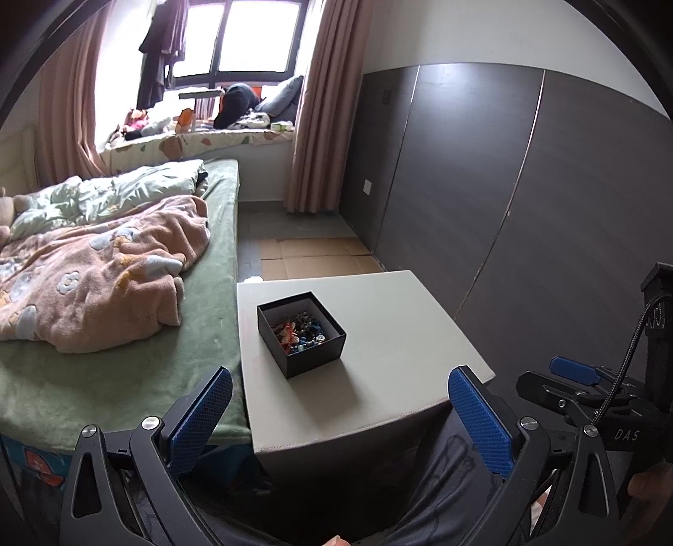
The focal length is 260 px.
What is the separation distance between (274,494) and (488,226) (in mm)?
968

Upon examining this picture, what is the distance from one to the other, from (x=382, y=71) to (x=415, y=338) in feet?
5.325

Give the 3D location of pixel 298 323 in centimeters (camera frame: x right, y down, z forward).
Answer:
(-6.9, 5.4, 43.6)

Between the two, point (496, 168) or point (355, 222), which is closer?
point (496, 168)

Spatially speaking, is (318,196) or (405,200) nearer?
(405,200)

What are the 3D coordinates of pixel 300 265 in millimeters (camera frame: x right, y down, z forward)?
(-205, -145, 1398)

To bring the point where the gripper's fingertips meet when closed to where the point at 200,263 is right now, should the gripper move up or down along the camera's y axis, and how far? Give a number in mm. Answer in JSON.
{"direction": "up", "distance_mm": 103}

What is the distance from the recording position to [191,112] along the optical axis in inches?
50.30

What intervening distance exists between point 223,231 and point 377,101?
1.304 meters

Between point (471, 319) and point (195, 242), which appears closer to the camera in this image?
point (195, 242)

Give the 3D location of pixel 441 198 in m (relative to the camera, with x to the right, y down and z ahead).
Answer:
(0.426, -0.393, 0.971)

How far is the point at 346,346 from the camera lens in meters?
0.443

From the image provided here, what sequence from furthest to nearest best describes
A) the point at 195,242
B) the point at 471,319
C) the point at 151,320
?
1. the point at 471,319
2. the point at 195,242
3. the point at 151,320

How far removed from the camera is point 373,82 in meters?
1.276

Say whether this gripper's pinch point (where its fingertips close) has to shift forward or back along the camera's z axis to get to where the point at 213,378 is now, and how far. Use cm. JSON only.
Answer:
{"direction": "back", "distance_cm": 3.6}

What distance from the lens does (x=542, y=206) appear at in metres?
0.550

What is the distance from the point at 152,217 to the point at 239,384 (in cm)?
50.3

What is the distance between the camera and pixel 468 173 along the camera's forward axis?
0.806m

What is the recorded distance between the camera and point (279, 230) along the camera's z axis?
1.678 m

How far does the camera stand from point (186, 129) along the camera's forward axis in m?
1.345

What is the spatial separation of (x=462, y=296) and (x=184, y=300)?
2.995ft

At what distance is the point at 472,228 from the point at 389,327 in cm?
60.0

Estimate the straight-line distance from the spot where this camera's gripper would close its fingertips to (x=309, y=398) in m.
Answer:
0.253

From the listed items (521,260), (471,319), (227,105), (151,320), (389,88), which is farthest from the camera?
(227,105)

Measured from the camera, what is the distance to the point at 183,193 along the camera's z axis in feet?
2.498

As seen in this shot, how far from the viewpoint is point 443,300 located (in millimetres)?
1027

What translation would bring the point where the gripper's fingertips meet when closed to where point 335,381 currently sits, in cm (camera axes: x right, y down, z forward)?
(-0.4, 10.3, 25.4)
